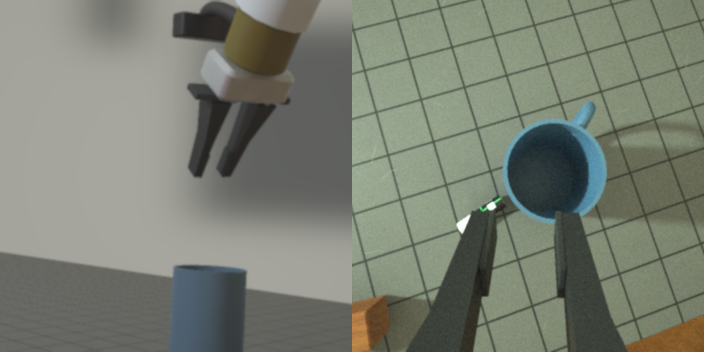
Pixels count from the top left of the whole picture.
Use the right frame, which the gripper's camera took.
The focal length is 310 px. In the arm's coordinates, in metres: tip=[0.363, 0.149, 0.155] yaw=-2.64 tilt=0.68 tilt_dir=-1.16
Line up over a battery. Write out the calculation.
Battery: pixel (490, 204)
Where the gripper would land, going straight down: (515, 206)
Offset right in the image: about -0.025 m
Offset up in the image: about 0.001 m
Image right, in the arm's axes = (cos(yaw), sin(yaw)) = (cos(-2.64), sin(-2.64)) = (-0.877, -0.481)
Image up, in the arm's axes = (-sin(yaw), cos(yaw)) = (0.481, -0.877)
Move = offset right * image right + offset up * image up = -0.025 * (-0.877, -0.481) + 0.001 * (0.481, -0.877) = (0.022, 0.011) m
Target = tip + move = (0.363, 0.149) + (0.022, 0.011) = (0.385, 0.160) m
Length of the move = sqrt(0.022^2 + 0.011^2) = 0.025 m
Already lined up (within 0.02 m)? 0.025 >= 0.02, so no
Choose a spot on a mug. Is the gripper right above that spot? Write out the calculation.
Mug: pixel (556, 167)
Where the gripper would land, going straight down: (515, 206)
Offset right in the image: about 0.040 m
Offset up in the image: about 0.041 m
Image right, in the arm's axes = (cos(yaw), sin(yaw)) = (cos(-2.64), sin(-2.64)) = (-0.877, -0.481)
Image up, in the arm's axes = (-sin(yaw), cos(yaw)) = (0.481, -0.877)
Move = offset right * image right + offset up * image up = 0.040 * (-0.877, -0.481) + 0.041 * (0.481, -0.877) = (-0.015, -0.055) m
Target = tip + move = (0.363, 0.149) + (-0.015, -0.055) = (0.348, 0.094) m
Length of the move = sqrt((-0.015)^2 + (-0.055)^2) = 0.057 m
Lined up (within 0.02 m)? 0.057 >= 0.02, so no
